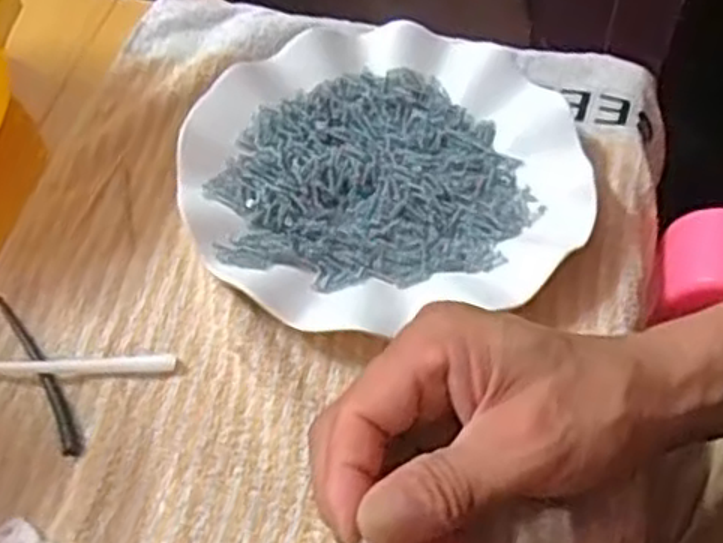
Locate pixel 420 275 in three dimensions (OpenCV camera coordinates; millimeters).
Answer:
(26, 2, 399)

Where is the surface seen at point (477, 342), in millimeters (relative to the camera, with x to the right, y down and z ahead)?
(38, 23, 295)

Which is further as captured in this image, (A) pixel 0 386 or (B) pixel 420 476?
(A) pixel 0 386

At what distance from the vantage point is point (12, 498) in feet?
1.14

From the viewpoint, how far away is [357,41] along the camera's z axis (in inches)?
18.61

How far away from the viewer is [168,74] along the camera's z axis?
48.3cm

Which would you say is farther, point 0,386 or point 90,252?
point 90,252

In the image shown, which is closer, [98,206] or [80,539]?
[80,539]

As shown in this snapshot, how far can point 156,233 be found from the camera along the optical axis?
420mm

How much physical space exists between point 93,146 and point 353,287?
0.15 metres

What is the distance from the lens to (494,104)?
1.471 feet

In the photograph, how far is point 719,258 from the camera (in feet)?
1.42

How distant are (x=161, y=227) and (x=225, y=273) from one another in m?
0.05

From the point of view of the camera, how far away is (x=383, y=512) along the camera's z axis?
0.917 feet

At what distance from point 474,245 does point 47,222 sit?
0.20 meters

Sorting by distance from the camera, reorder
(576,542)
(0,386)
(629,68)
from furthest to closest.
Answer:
1. (629,68)
2. (0,386)
3. (576,542)

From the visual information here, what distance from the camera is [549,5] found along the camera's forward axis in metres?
1.57

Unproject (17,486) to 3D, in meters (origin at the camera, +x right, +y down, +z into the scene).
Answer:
(-0.130, 0.081, 0.348)

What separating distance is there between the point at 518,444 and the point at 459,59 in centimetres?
25.1

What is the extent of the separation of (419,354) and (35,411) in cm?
16.8

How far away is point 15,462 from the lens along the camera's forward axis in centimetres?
35.4

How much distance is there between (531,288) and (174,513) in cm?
16.9

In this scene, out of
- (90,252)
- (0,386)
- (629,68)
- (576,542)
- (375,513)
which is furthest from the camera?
(629,68)
